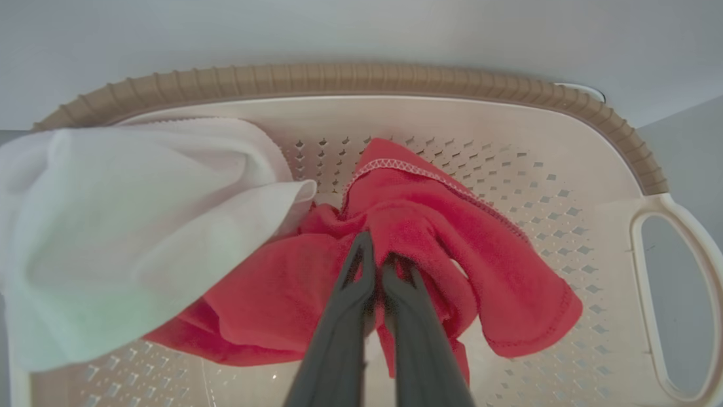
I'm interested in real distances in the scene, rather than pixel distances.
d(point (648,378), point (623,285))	2 inches
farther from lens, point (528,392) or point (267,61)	point (528,392)
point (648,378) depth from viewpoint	6 inches
